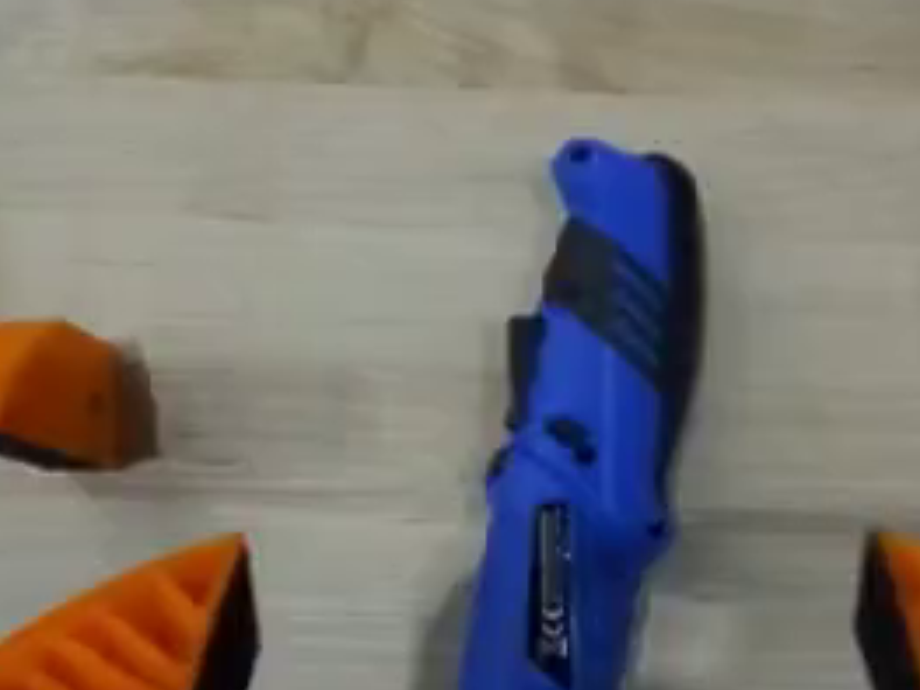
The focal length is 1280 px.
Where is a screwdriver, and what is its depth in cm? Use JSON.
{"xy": [582, 485], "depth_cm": 35.4}
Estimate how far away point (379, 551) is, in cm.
39.6
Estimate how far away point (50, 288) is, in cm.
40.7
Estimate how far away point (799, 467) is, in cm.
39.2
